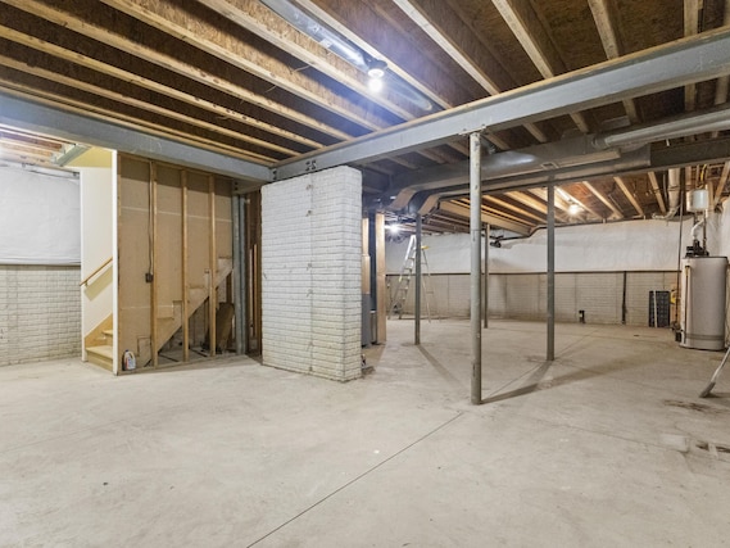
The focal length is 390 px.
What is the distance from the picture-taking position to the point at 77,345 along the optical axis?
5493 millimetres

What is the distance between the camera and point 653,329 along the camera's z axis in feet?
29.3

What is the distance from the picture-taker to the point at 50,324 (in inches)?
206

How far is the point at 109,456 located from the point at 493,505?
7.33ft

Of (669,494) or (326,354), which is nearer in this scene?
(669,494)

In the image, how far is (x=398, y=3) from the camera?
2164 mm

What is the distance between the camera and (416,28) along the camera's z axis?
2.68 meters

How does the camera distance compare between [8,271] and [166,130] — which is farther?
[8,271]

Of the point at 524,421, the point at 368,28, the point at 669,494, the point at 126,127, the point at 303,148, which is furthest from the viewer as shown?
the point at 303,148

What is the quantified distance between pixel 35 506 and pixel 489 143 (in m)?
4.89

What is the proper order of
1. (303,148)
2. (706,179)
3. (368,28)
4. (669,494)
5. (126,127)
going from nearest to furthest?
(669,494) < (368,28) < (126,127) < (303,148) < (706,179)

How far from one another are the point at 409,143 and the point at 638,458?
296 centimetres

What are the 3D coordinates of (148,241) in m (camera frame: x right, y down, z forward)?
(-2.71, -0.40, 4.69)

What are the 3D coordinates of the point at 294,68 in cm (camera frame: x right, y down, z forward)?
(-56, -162, 302)

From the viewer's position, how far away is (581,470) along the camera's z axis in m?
2.23

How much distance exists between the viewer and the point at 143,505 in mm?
1812

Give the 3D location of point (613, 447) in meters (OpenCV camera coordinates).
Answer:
(1.58, 1.11, 2.55)

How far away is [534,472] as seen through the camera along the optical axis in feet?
7.18

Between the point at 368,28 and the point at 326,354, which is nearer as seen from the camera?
the point at 368,28

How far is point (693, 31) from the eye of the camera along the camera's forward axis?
243cm

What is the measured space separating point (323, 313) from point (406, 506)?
8.61 ft

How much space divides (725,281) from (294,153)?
6.77 metres

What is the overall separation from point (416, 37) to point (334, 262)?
224 centimetres
